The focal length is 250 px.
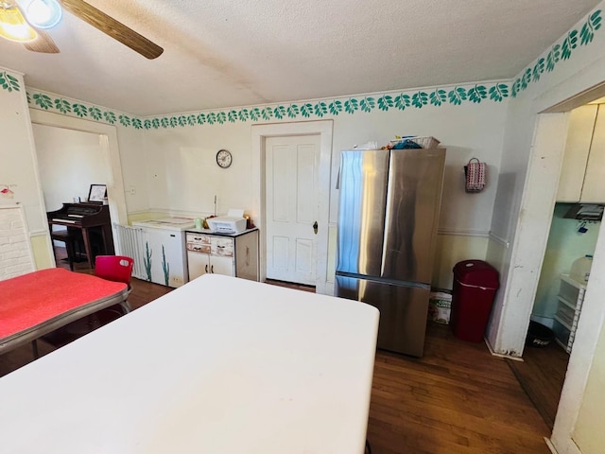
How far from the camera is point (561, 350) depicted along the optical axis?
2.18 m

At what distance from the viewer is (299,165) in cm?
308

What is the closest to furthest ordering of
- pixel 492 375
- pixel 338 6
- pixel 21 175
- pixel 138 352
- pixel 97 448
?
pixel 97 448 < pixel 138 352 < pixel 338 6 < pixel 492 375 < pixel 21 175

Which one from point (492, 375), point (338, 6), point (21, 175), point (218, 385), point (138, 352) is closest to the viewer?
point (218, 385)

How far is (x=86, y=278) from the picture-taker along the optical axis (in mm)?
1673

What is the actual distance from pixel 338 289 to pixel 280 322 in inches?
50.2

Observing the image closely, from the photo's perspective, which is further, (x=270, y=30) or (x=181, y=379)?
(x=270, y=30)

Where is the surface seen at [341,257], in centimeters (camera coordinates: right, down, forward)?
(34, 27, 216)

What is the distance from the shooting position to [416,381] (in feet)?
6.00

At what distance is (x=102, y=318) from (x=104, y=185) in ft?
12.2

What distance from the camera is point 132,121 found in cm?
352

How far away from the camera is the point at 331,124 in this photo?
2.75m

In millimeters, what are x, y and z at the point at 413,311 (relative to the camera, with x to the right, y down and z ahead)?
(912, 694, 2031)

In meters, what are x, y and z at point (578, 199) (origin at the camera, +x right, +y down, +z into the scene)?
(2.21, -0.22, 1.98)

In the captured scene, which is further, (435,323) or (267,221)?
(267,221)

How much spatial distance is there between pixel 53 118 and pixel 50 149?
8.46 ft

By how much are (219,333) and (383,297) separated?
1.54 m

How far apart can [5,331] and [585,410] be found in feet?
9.00

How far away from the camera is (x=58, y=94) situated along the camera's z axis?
271cm

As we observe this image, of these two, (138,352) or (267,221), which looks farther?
(267,221)

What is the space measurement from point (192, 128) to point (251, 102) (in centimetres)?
103

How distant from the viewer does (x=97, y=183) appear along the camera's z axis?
15.4 ft

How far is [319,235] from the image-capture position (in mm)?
2984
